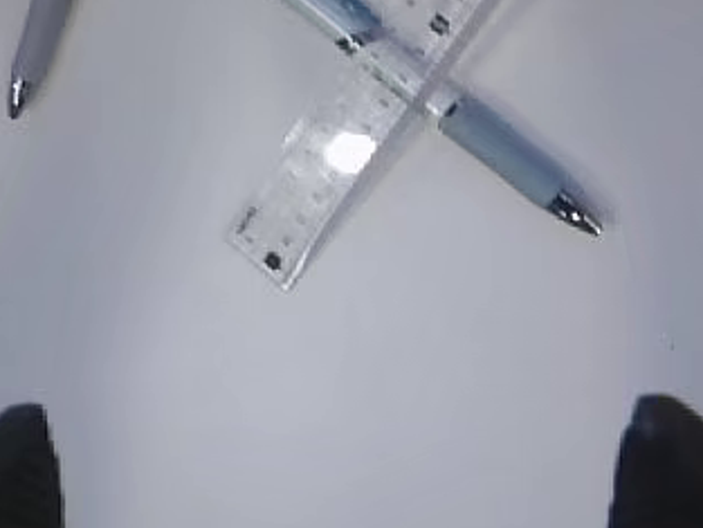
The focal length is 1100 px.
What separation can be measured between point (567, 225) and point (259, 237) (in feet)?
0.33

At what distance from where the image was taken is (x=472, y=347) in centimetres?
34.1

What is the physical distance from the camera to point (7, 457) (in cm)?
10.3

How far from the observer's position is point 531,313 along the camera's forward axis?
331 mm

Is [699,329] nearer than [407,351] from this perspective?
Yes

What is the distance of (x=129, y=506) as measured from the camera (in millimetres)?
407

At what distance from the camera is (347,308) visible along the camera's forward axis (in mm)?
354

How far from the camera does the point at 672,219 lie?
309 millimetres

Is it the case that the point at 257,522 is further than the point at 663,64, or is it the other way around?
the point at 257,522

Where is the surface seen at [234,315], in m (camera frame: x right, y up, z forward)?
(-0.039, -0.017, 0.371)

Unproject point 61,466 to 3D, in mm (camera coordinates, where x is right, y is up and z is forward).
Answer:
(-108, -75, 415)

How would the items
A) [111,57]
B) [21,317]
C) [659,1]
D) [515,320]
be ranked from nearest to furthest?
[659,1], [515,320], [111,57], [21,317]

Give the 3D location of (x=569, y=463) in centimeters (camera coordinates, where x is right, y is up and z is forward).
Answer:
(6.6, -6.0, 33.8)

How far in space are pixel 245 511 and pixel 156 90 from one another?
0.15 m

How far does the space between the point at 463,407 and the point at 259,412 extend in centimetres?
7.3

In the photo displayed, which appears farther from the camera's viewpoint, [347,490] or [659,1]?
[347,490]

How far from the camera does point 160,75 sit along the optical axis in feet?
1.19

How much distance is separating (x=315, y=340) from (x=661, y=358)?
10.9 cm

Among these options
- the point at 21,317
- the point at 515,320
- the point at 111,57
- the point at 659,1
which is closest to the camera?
the point at 659,1

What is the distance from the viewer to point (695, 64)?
11.73 inches

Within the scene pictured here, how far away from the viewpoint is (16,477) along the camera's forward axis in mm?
104

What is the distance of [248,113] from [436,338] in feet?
0.31

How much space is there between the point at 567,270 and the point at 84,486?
0.663 ft
